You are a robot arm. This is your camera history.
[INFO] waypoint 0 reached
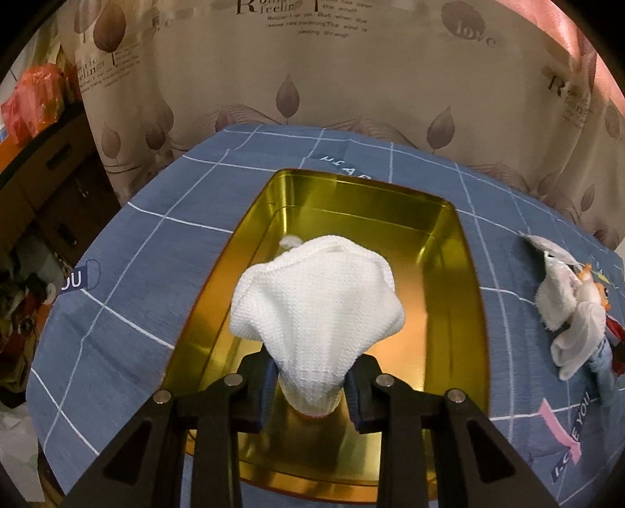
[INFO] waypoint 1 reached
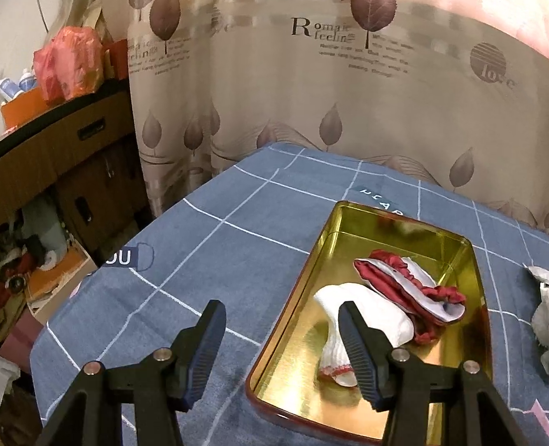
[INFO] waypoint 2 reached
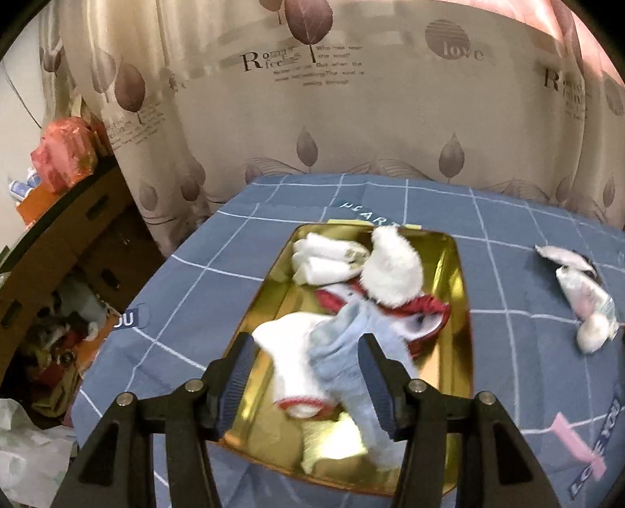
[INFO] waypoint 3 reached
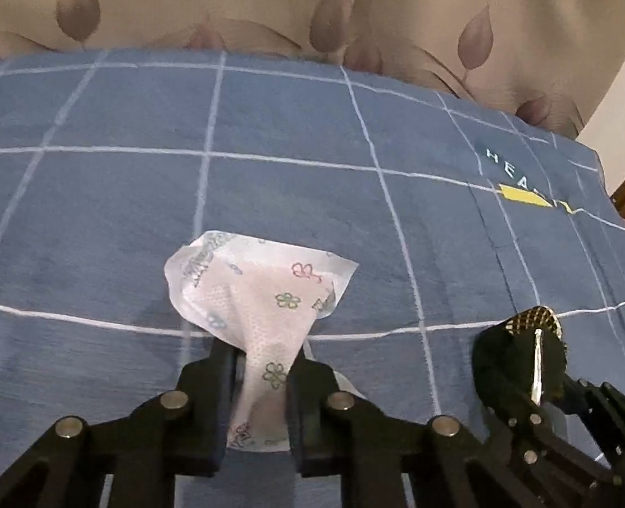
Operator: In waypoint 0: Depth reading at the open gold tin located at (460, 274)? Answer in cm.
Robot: 16.0 centimetres
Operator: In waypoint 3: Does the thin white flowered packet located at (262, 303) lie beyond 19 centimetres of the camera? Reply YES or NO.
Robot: NO
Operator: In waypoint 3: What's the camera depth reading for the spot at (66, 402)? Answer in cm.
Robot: 11.1 centimetres
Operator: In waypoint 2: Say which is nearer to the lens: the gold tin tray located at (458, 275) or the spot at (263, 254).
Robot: the gold tin tray located at (458, 275)
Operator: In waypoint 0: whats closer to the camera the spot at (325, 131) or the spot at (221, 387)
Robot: the spot at (221, 387)
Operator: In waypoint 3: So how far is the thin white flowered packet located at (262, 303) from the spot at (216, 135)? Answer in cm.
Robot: 16.0 centimetres
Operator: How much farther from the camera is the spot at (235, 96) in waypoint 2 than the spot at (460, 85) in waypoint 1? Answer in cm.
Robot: 10.8 centimetres
